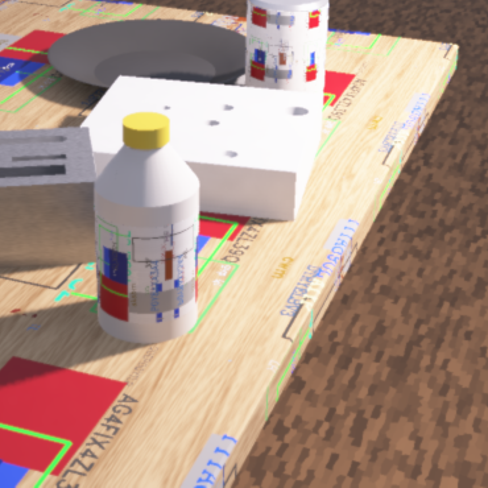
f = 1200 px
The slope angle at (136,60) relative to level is 0 degrees.
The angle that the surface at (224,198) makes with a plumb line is 0 degrees.
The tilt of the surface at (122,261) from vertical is 0 degrees.
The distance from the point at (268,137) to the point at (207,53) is 304 mm.
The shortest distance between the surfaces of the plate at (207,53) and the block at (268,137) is 13 mm.
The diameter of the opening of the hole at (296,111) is 22 mm.
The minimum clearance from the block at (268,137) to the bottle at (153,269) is 125 mm.
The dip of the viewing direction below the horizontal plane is 29 degrees.
